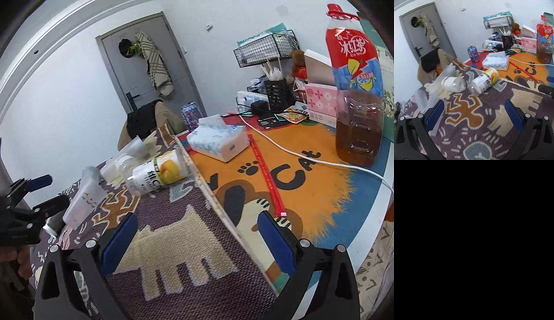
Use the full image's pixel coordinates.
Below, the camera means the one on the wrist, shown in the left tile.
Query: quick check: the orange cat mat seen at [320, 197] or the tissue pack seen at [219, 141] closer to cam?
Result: That's the orange cat mat.
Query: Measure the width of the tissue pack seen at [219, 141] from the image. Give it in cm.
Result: It's about 8.6 cm across.
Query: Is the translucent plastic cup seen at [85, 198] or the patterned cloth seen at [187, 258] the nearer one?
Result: Looks like the patterned cloth.
